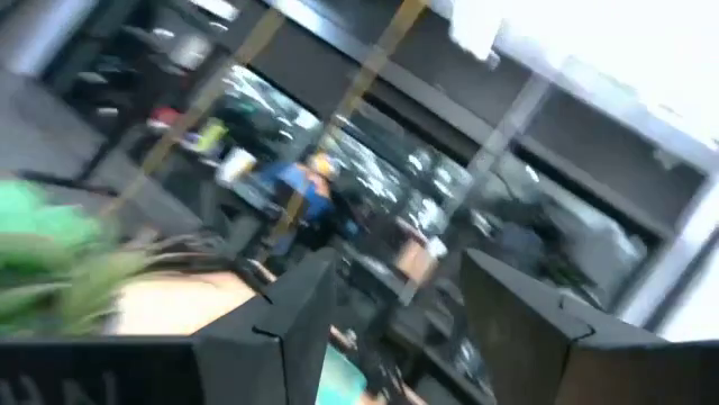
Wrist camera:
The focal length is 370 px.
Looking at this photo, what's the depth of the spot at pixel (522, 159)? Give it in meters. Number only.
2.15
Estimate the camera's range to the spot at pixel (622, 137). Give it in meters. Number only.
2.06
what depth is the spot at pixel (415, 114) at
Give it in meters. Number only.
2.27
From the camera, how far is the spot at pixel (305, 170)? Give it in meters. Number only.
2.26
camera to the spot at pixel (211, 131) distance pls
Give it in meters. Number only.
2.27
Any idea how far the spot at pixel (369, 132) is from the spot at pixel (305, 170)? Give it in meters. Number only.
0.47
